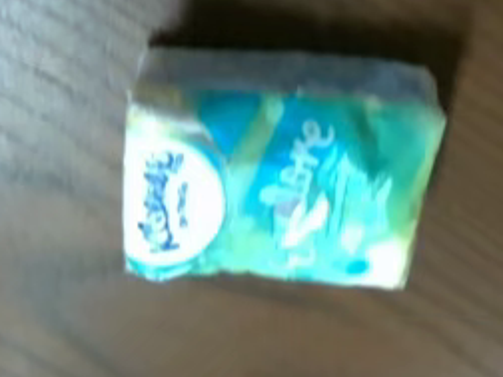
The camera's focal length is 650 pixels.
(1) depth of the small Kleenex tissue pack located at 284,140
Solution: roughly 14.2 cm
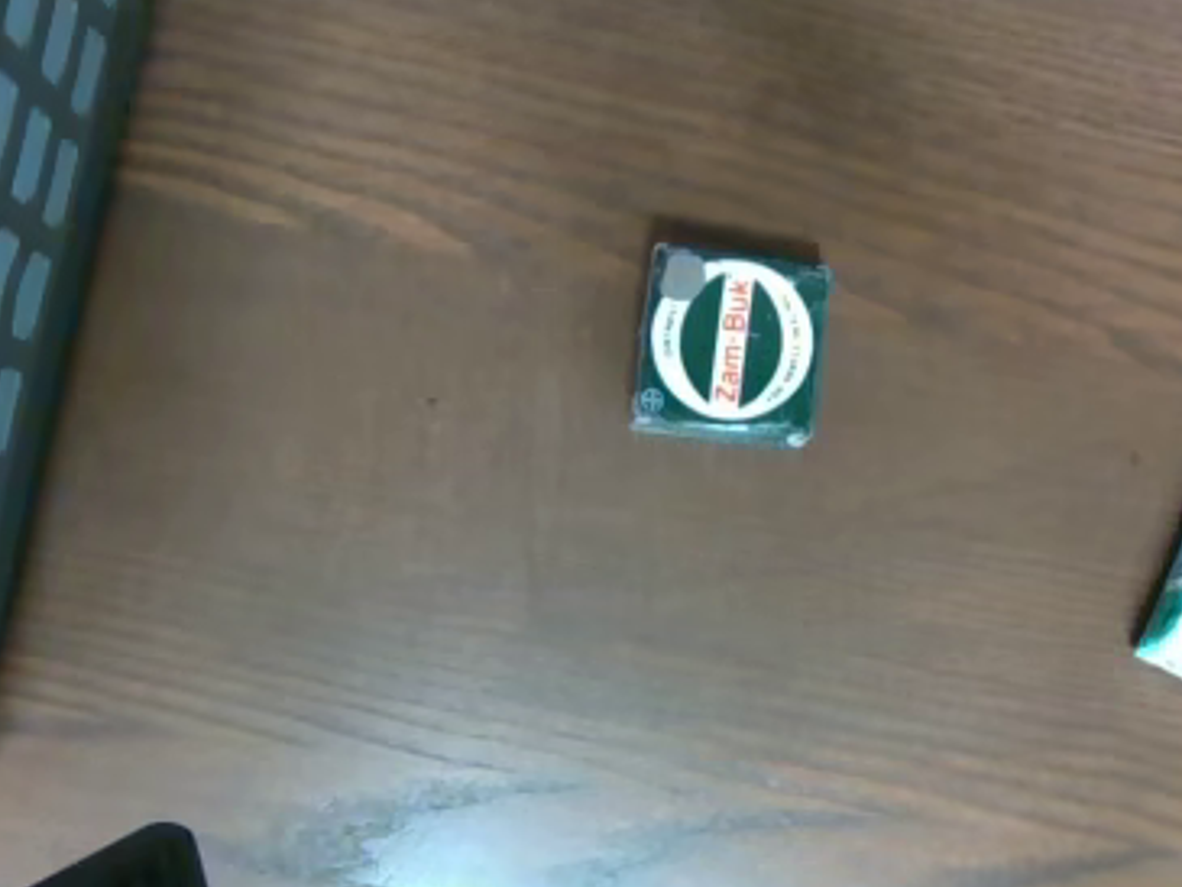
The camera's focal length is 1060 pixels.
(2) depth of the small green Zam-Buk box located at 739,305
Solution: roughly 36.3 cm
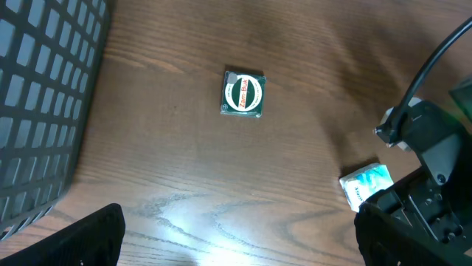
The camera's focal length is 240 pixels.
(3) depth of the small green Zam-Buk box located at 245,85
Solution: roughly 36.3 cm
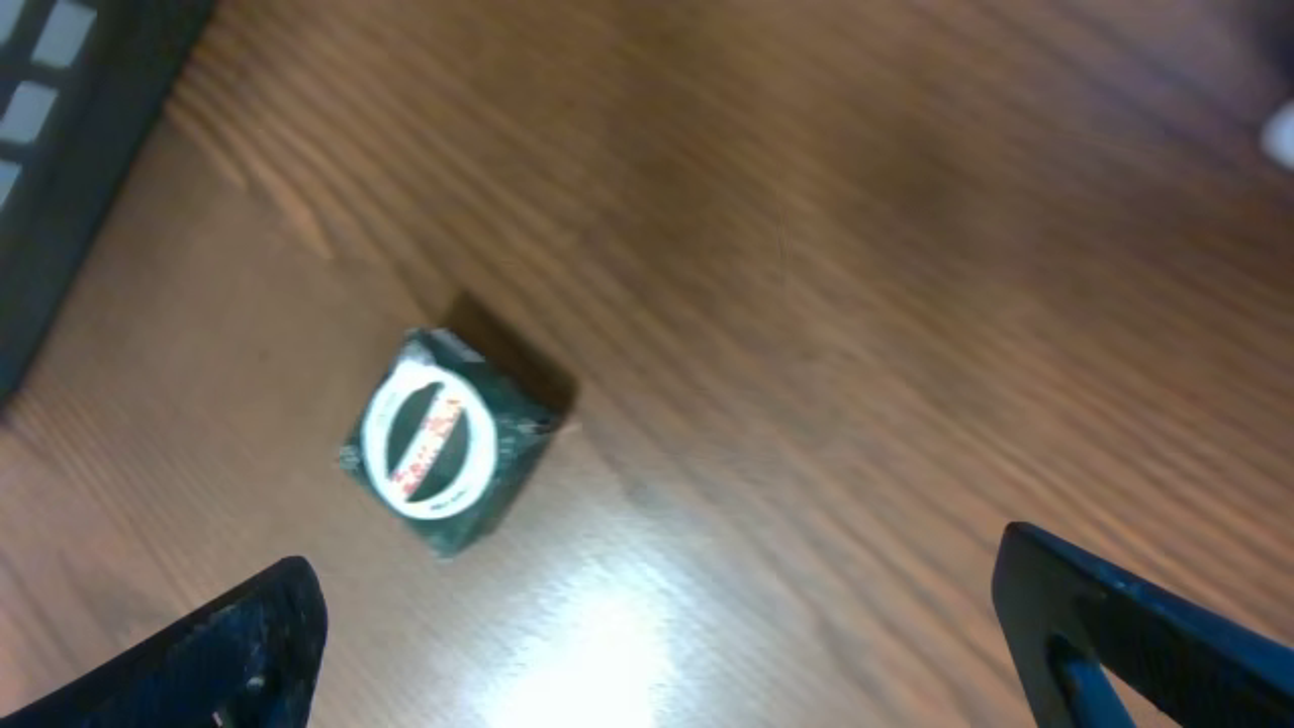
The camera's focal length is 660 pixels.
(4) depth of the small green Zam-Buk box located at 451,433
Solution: roughly 23.5 cm
